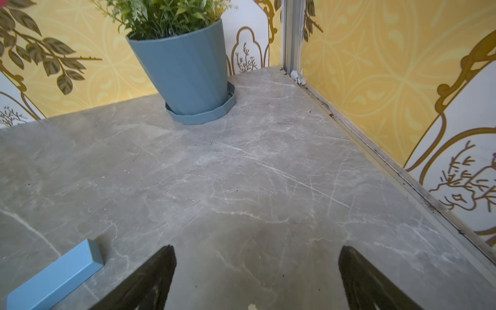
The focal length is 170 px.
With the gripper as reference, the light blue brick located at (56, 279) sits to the left.
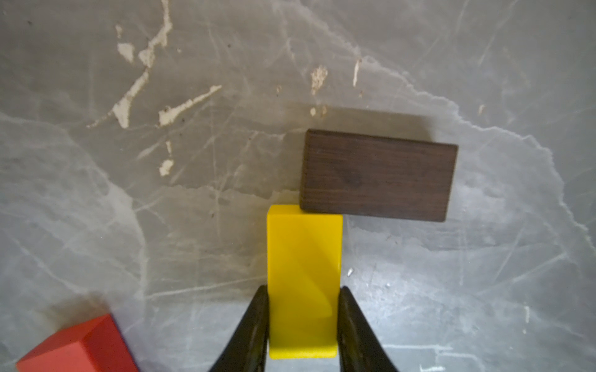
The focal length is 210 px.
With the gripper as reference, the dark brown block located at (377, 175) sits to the right.
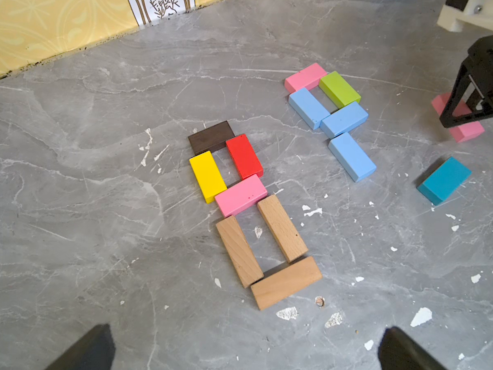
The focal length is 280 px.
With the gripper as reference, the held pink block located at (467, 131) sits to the right.
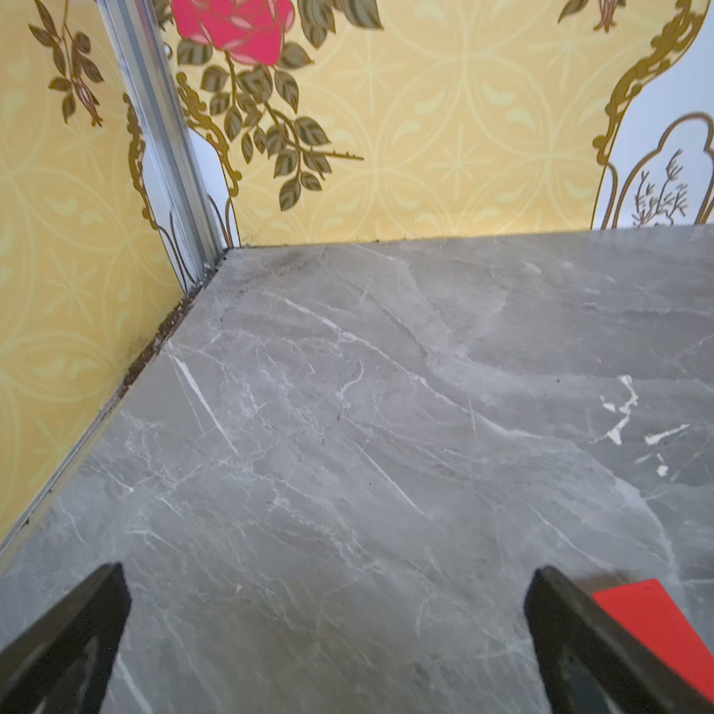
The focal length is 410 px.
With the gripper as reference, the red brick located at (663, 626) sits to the right.
